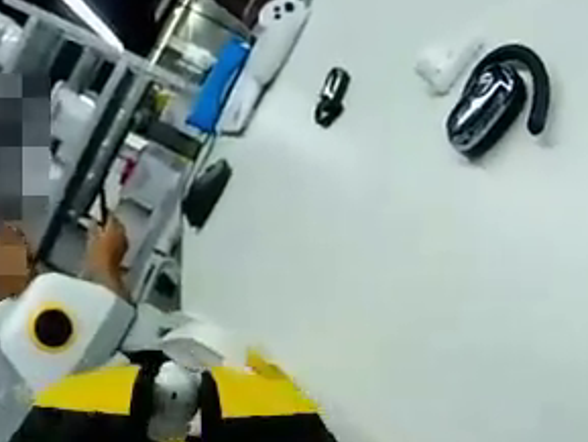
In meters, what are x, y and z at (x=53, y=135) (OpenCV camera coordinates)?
(-1.217, -0.426, 1.919)

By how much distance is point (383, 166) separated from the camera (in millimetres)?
197

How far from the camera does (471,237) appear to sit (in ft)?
0.413

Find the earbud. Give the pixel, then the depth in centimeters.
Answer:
[167,396], 11.0 centimeters

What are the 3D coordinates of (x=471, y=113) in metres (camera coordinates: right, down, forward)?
(0.060, -0.033, 0.131)

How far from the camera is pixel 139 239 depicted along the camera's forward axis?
7.244 feet

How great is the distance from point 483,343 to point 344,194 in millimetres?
129

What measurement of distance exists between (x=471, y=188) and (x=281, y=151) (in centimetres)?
25.3

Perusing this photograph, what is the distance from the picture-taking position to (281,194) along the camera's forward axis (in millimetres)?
317

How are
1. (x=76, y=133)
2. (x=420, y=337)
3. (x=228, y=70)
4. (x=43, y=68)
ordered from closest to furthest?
(x=420, y=337)
(x=228, y=70)
(x=76, y=133)
(x=43, y=68)

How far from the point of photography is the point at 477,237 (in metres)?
0.123

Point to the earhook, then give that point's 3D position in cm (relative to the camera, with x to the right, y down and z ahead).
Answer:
(491, 100), at (6.5, -3.5, 12.5)

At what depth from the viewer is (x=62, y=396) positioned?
7.9 centimetres

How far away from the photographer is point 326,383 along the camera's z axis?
0.155 m

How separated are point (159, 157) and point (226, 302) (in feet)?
6.670

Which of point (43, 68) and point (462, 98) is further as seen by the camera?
point (43, 68)

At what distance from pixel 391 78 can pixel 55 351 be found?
23.9 cm

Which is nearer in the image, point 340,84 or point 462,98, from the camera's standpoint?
point 462,98

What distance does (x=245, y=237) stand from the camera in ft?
1.150

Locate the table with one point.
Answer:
(562, 322)
